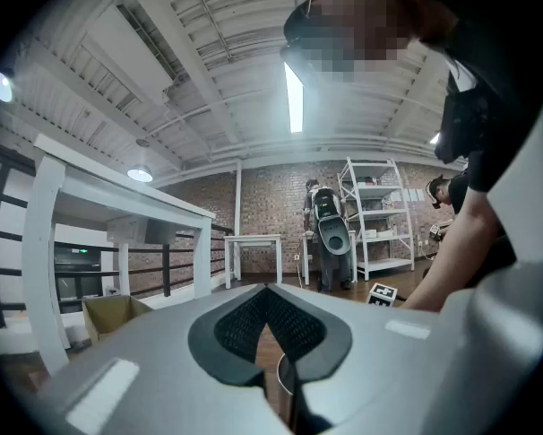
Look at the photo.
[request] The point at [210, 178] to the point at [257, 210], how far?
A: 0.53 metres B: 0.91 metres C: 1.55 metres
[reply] C
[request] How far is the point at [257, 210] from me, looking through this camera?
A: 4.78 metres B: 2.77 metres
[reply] B
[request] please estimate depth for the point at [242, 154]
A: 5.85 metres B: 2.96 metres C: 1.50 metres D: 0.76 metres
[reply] B
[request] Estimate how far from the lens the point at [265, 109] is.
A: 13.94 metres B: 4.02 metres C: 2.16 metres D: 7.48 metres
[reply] C
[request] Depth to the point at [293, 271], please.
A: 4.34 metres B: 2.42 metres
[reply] B
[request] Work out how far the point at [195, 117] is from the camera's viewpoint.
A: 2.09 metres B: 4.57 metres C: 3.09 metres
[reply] A
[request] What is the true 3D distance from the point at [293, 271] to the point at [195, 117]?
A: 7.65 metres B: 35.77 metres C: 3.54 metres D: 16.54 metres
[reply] C
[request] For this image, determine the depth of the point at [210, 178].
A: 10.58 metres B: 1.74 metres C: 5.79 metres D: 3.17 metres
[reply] D
